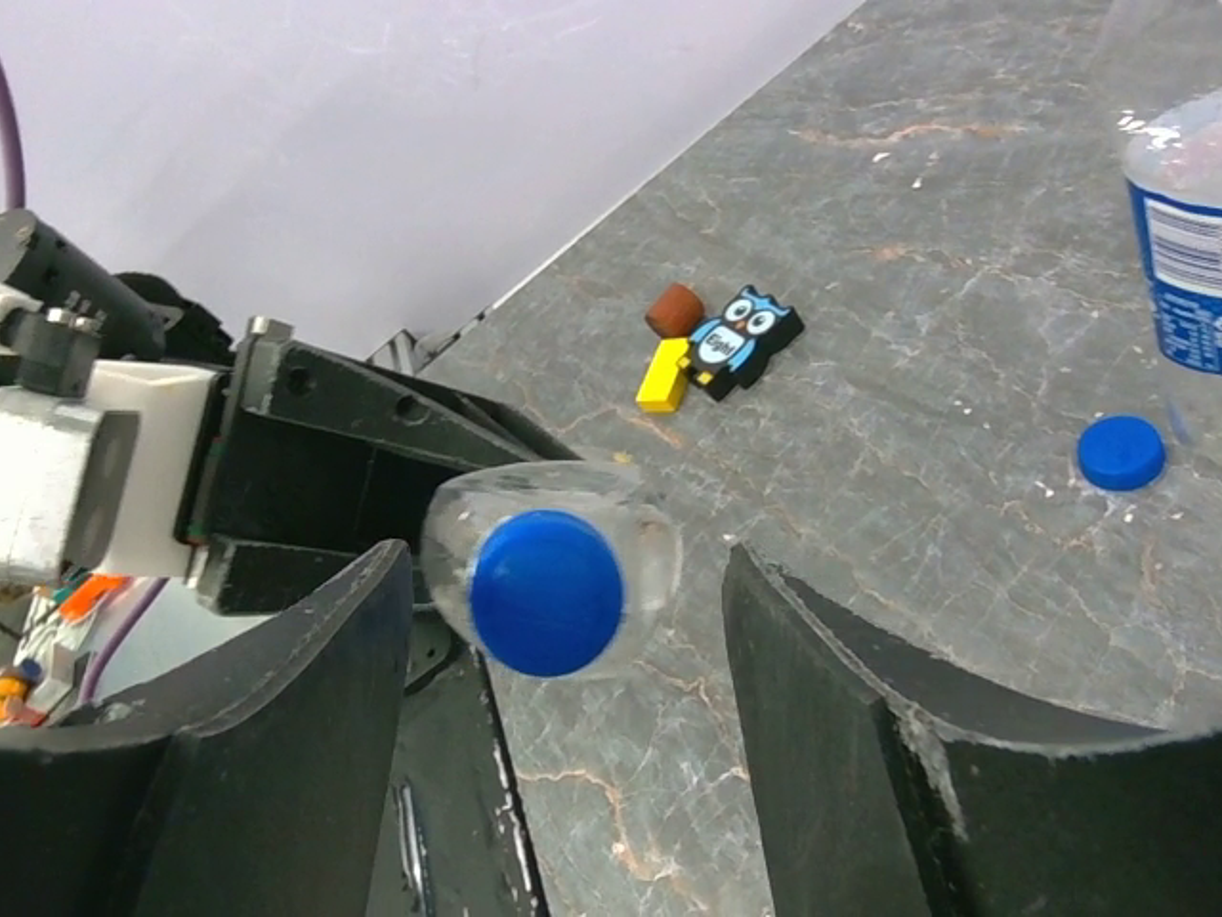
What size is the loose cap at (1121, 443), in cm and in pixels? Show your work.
Real size ≈ 3.2 cm
Opposite edges: (1121, 415), (1121, 491)
Apparent size = 491 - 415 = 76 px
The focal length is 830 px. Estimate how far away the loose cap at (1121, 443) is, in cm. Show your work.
Depth = focal length × real size / apparent size = 830 × 3.2 / 76 = 34.9 cm
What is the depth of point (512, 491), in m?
0.209
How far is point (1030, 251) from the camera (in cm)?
42.7
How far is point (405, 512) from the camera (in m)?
0.272
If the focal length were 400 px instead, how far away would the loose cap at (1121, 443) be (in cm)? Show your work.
Depth = focal length × real size / apparent size = 400 × 3.2 / 76 = 16.8 cm
